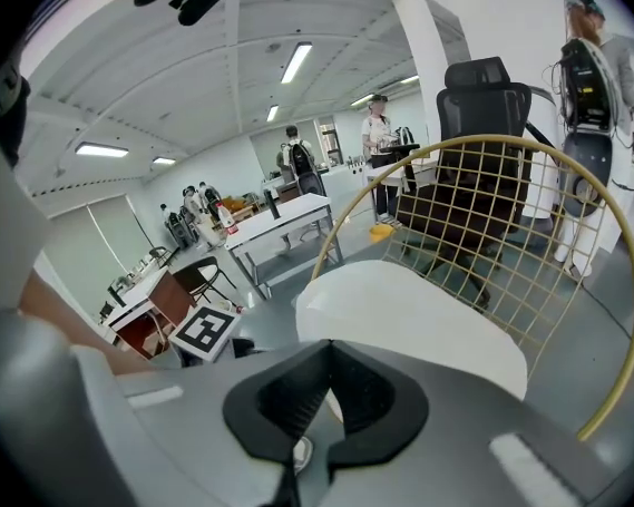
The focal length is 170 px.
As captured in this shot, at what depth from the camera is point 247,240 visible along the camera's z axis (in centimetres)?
93.7

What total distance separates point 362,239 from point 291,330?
5.016ft

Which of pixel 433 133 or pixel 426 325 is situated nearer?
pixel 426 325

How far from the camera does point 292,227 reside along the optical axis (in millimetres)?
1027

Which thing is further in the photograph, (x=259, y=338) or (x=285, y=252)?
(x=285, y=252)

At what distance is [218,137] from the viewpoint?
15.296ft

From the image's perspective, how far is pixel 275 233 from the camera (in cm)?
99.4

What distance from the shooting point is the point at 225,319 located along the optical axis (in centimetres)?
16.7

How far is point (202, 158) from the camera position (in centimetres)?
496.9

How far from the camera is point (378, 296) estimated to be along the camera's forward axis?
308 mm

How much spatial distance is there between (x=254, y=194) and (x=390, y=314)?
6.678m

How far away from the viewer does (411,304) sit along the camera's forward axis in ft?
0.909

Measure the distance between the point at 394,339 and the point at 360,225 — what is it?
2304mm

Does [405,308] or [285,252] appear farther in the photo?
[285,252]

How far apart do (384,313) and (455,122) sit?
104.0 cm

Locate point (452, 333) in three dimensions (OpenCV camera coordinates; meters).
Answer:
(0.220, 0.130, 0.208)

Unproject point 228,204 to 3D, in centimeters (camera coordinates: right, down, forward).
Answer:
(-321.0, -178.7, 572.0)

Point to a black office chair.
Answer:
[481,103]
